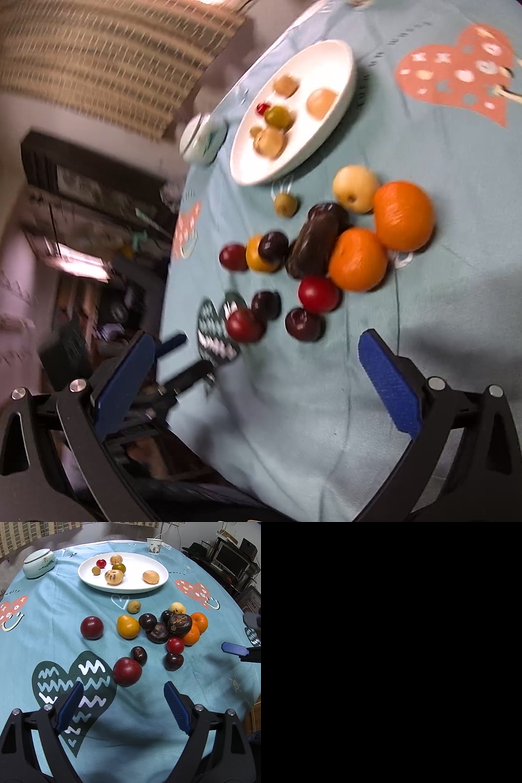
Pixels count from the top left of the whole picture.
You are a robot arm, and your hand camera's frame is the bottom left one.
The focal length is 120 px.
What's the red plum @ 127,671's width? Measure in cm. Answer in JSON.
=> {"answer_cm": 3.7}
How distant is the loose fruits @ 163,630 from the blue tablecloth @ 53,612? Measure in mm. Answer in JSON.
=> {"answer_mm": 228}
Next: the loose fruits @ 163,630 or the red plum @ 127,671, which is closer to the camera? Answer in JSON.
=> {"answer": "red plum"}
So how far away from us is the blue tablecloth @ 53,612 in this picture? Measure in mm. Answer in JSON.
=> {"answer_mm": 228}
